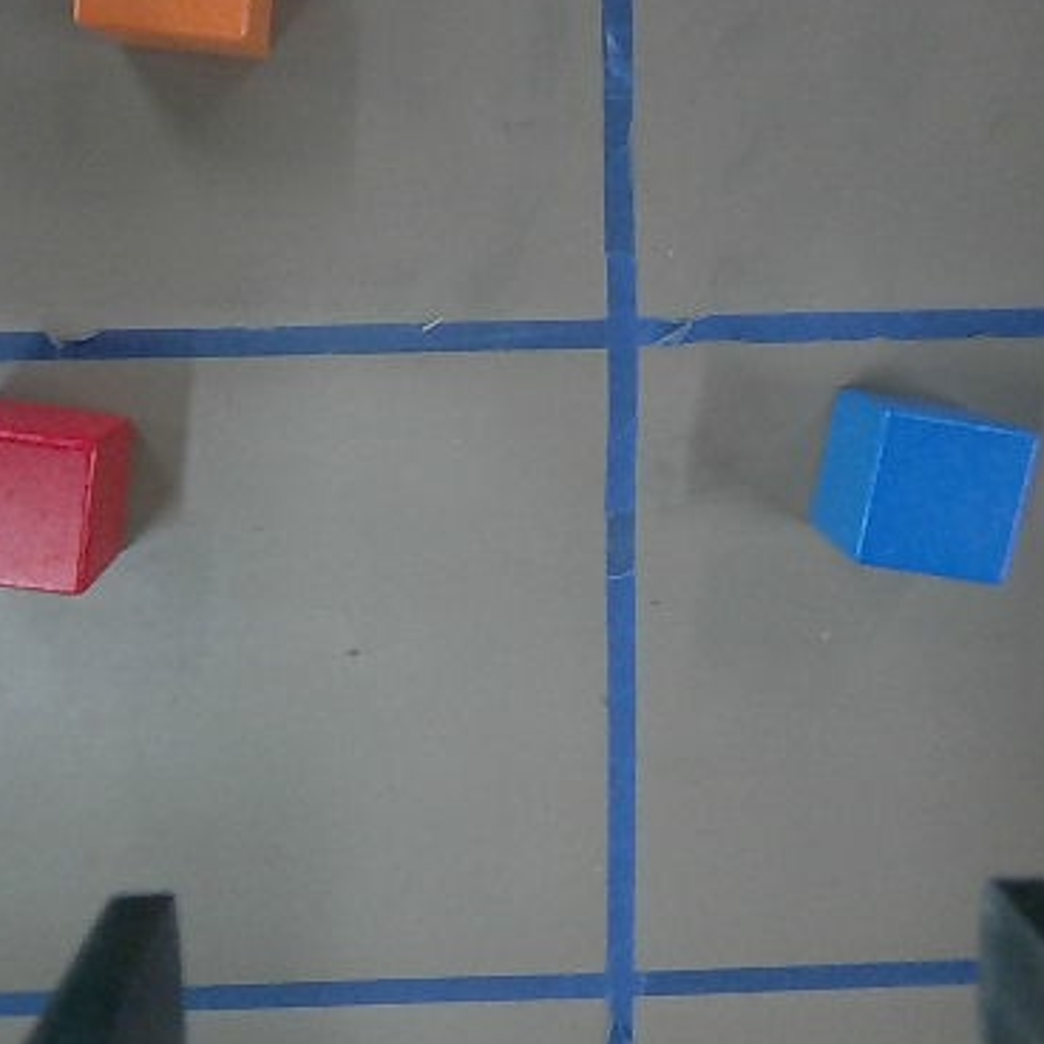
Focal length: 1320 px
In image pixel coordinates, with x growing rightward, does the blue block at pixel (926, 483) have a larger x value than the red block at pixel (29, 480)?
yes
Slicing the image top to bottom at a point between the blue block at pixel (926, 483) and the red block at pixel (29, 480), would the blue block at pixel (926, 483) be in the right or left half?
right
